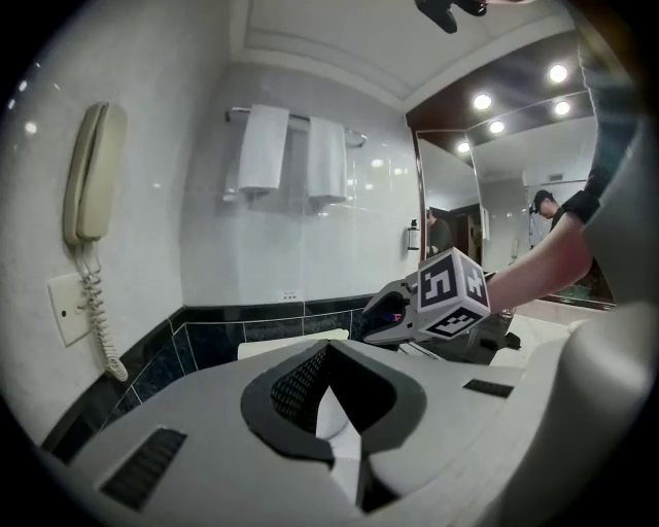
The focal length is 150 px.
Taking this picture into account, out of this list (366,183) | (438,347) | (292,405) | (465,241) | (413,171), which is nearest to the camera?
(292,405)

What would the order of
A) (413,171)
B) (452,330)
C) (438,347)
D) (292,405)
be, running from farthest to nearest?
(413,171) > (438,347) > (452,330) > (292,405)

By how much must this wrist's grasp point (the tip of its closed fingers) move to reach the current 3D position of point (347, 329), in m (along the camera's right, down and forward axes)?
(0.083, 0.267, 0.588)

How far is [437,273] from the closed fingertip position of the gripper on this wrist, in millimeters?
132

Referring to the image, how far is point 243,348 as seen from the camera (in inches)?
18.41

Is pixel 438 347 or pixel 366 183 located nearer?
pixel 438 347

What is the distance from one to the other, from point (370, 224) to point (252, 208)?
50.3 cm

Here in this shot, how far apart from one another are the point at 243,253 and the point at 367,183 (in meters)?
0.62

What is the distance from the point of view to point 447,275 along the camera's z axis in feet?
0.47

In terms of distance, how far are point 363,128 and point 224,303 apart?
3.404ft

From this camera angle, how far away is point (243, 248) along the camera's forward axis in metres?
0.51

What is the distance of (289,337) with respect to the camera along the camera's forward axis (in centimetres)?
59.5

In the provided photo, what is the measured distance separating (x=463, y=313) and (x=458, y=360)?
0.43m

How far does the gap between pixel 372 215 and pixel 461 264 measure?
0.61 m

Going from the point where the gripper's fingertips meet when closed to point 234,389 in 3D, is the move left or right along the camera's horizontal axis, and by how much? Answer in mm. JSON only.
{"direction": "left", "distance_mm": 47}

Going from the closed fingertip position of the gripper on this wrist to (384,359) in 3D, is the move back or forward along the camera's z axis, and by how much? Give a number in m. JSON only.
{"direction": "back", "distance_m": 0.034}

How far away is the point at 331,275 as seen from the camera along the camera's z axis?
0.64 meters

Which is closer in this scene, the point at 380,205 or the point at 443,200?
the point at 380,205

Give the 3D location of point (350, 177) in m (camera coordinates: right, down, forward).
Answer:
(0.101, -0.382, 0.647)

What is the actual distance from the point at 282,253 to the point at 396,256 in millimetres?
574

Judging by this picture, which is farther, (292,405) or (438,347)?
(438,347)

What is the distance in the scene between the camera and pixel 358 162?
0.66 meters

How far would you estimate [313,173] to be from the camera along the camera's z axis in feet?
1.65

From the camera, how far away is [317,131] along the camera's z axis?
1.621 ft

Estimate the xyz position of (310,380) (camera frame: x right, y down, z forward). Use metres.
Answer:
(-0.010, 0.070, 0.079)

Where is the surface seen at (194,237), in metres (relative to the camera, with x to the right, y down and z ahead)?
(-0.461, -0.086, 0.437)

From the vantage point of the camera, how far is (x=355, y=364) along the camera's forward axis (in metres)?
0.08
